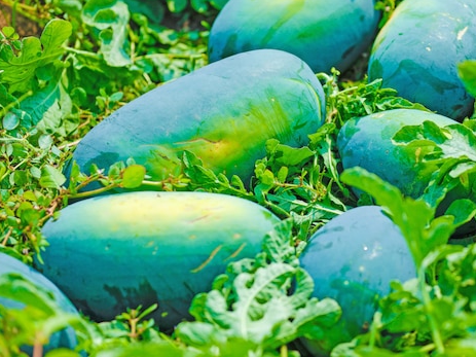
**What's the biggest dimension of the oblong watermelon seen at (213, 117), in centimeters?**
36.0

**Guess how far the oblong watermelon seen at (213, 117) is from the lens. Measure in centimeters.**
161.5

